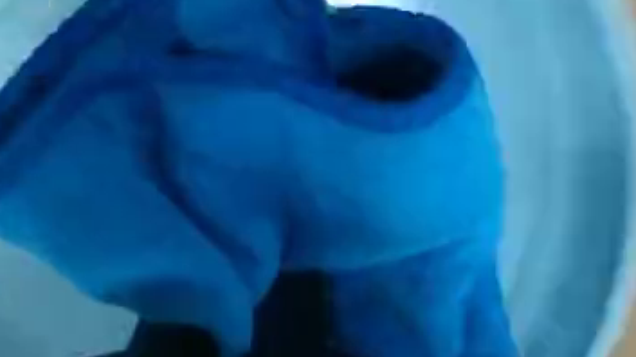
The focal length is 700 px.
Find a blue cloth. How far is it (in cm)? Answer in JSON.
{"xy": [213, 130], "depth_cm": 13.0}
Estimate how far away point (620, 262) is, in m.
0.153
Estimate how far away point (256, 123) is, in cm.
13.0
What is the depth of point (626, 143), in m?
0.150
